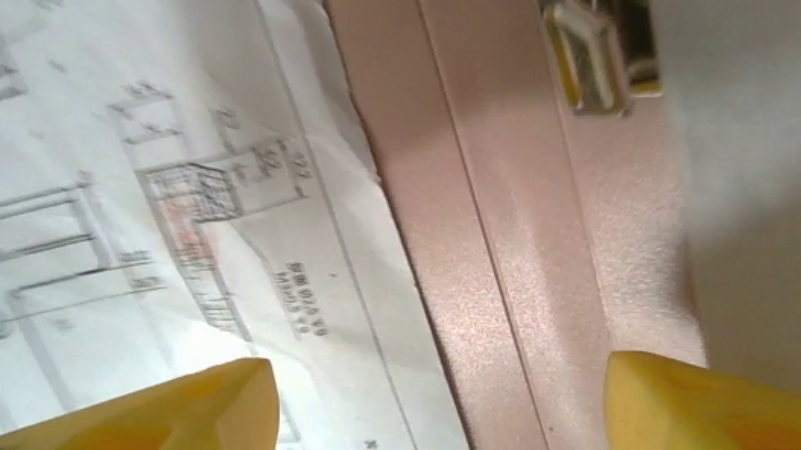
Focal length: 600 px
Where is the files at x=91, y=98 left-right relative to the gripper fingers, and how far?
0.068 metres left.
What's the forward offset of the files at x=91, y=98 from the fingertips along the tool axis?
0.044 metres.
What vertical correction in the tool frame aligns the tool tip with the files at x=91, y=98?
0.031 metres up.
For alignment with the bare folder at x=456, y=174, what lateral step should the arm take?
0.004 metres right.
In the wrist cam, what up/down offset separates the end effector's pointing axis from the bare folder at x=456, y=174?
0.022 metres up.
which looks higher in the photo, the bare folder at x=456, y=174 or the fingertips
The bare folder at x=456, y=174.
